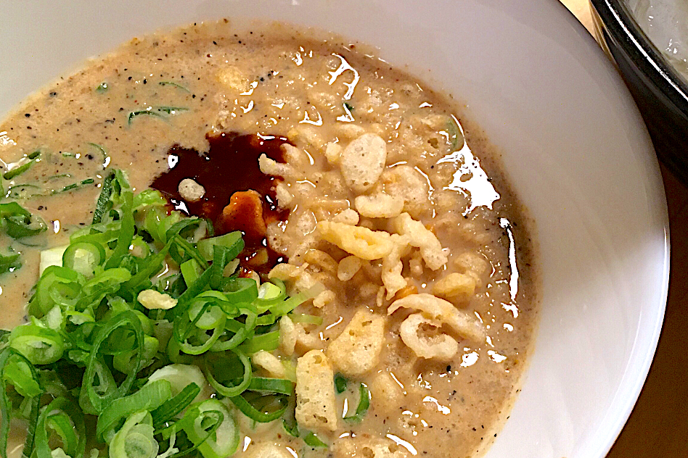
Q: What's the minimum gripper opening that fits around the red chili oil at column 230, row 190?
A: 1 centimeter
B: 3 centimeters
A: B
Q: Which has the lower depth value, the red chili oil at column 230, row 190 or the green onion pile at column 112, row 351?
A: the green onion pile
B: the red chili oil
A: A
